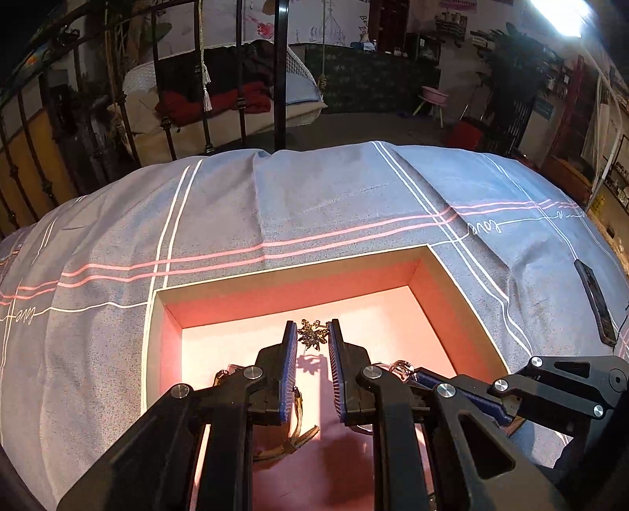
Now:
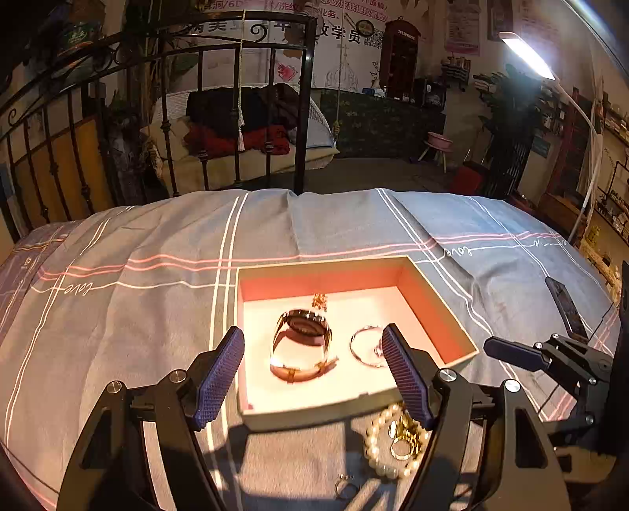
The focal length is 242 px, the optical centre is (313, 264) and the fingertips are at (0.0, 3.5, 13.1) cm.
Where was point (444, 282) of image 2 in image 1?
[473, 275]
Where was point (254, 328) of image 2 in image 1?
[196, 371]
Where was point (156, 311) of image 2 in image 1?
[85, 347]
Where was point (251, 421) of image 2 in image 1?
out of view
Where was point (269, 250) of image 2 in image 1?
[221, 240]
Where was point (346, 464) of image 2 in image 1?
out of view
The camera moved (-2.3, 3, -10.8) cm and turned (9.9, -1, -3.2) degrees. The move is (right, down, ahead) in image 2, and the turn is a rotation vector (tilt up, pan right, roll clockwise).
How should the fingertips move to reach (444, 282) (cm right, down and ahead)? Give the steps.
Match in image 1: (473, 275)
Lens distortion: noticeable, but triangulation still works here
With the camera's turn undone = (473, 275) rotated by (-9.9, 1, 3.2) degrees = (481, 328)
Parallax in y = 328 - 282 = 46 px
Pixels from centre = 328 - 264 = 64 px
Depth = (focal length * move down - pixels from centre * move ahead) / parallax = (242 * 3 - 64 * (-10.8)) / 46 = (726 - (-691.2)) / 46 = 1417.2 / 46 = 30.8 cm
Right of the camera: about 18.6 cm
Down from the camera: about 2.4 cm
From the fingertips = (right, down, depth) - fingertips = (18.6, 2.4, 30.8) - (0.0, 3.5, 13.1) = (18.6, -1.1, 17.7) cm
Between the fingers? no
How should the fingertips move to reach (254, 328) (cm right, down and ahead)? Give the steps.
Match in image 1: (196, 371)
Lens distortion: too large to triangulate
Depth: about 23.6 cm
Right of the camera: about -6.1 cm
Down from the camera: about 6.5 cm
From the fingertips = (right, down, depth) - fingertips = (-6.1, 6.5, 23.6) - (0.0, 3.5, 13.1) = (-6.1, 3.0, 10.5) cm
Between the fingers? no
